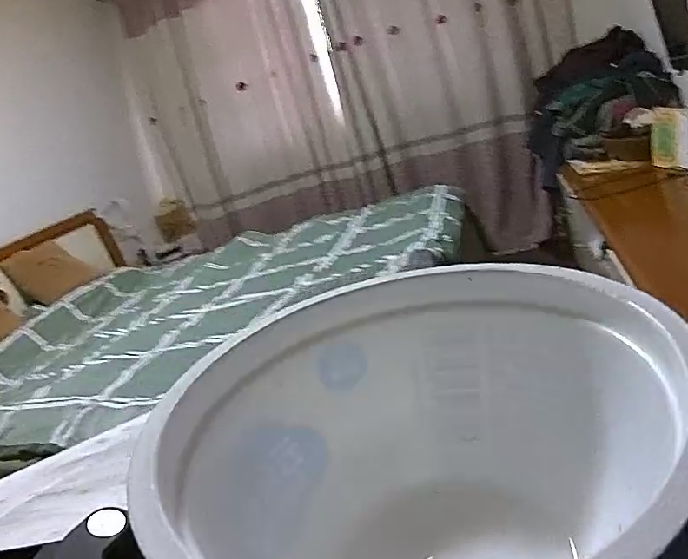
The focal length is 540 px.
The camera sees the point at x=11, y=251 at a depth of 239.4 cm.
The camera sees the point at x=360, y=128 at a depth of 308.4 cm.
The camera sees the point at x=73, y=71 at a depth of 301.7 cm.
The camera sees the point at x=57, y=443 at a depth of 105.7 cm.
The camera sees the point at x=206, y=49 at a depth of 319.3 cm.
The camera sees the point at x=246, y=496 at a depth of 10.3 cm.
